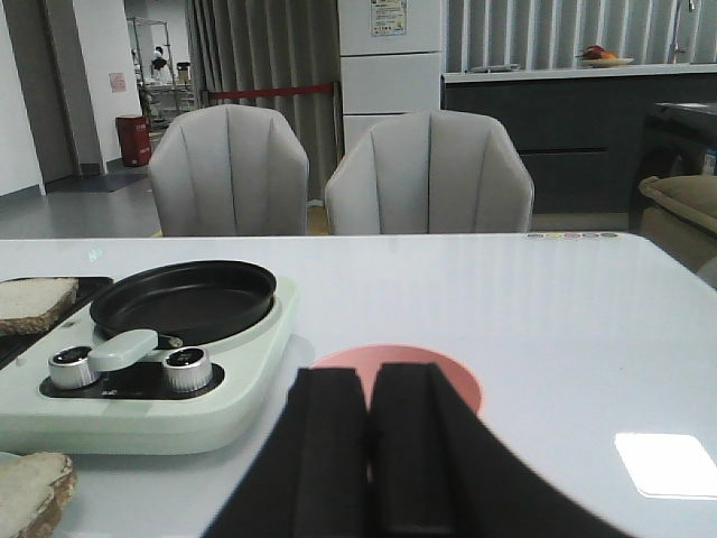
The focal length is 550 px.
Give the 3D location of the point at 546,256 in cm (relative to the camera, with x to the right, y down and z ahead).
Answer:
(27.1, 0.0, 78.6)

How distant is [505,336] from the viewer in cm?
56.9

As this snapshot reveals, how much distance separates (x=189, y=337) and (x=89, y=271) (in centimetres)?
44.6

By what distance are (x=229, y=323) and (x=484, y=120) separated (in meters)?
1.03

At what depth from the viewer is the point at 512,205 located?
1220 millimetres

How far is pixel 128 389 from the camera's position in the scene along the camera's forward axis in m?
0.39

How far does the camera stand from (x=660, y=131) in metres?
1.97

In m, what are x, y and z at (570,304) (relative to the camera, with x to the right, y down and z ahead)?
(0.247, 0.055, 0.637)

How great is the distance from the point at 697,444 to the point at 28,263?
2.893ft

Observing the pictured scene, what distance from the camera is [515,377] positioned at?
19.42 inches

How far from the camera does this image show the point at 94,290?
23.07 inches

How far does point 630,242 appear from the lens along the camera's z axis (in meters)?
0.83

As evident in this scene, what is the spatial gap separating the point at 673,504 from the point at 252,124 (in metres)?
1.64

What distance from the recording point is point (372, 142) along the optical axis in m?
1.35

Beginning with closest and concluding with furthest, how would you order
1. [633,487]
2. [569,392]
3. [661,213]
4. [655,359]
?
[633,487] → [569,392] → [655,359] → [661,213]

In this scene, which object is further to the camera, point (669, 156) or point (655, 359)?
point (669, 156)

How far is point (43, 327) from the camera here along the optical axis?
488 millimetres

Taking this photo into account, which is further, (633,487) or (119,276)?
(119,276)

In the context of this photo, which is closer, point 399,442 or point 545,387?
point 399,442

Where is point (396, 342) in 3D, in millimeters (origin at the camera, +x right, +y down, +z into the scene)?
(42, 89, 565)

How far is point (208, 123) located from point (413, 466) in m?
1.82

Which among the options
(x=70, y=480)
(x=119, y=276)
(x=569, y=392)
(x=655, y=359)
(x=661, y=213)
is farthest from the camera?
(x=661, y=213)

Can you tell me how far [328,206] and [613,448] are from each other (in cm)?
96.5
